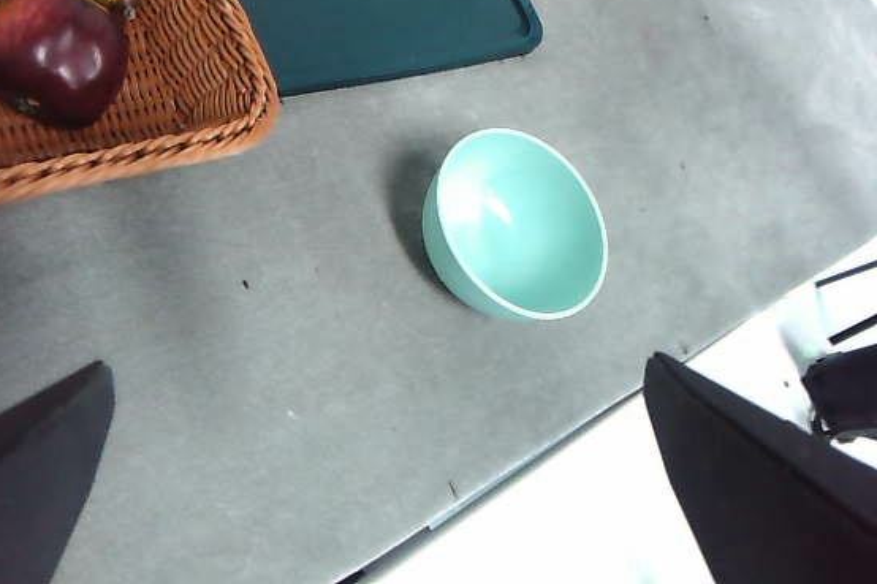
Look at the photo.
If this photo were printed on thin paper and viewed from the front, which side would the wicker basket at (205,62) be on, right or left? left
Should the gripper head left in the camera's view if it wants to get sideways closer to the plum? yes
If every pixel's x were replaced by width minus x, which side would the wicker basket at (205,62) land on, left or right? right
